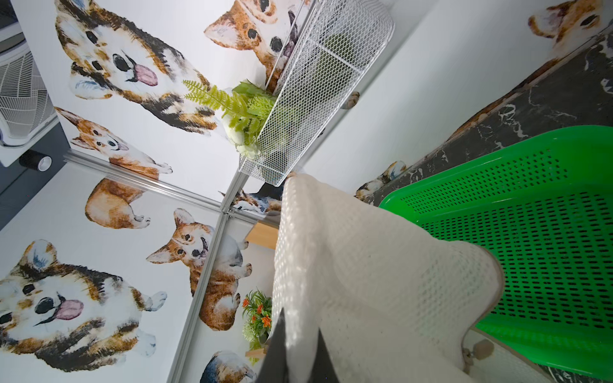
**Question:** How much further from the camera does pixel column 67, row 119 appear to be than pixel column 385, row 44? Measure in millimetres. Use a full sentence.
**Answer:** Compared with pixel column 385, row 44, pixel column 67, row 119 is farther from the lens by 314 mm.

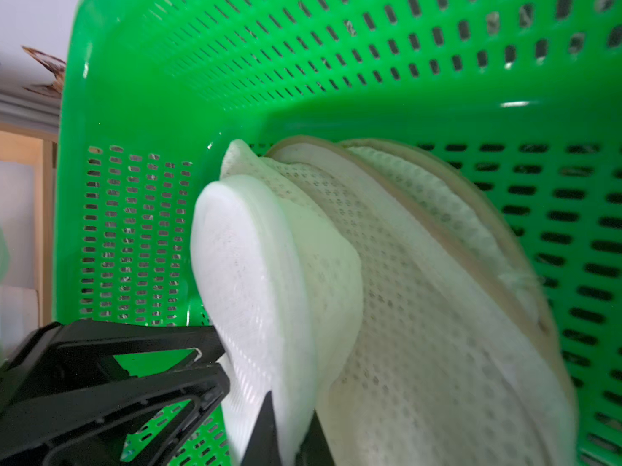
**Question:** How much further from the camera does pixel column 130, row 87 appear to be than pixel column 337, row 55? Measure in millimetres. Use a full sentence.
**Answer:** Compared with pixel column 337, row 55, pixel column 130, row 87 is farther from the lens by 66 mm.

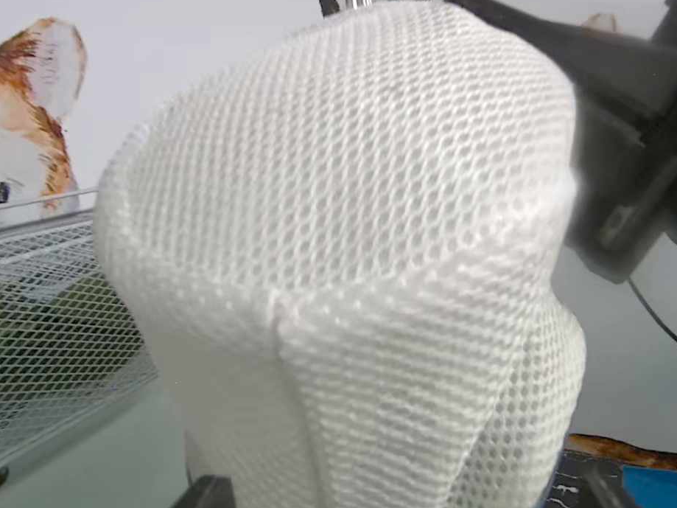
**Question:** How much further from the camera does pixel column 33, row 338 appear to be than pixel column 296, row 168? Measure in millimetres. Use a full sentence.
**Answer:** Compared with pixel column 296, row 168, pixel column 33, row 338 is farther from the lens by 210 mm.

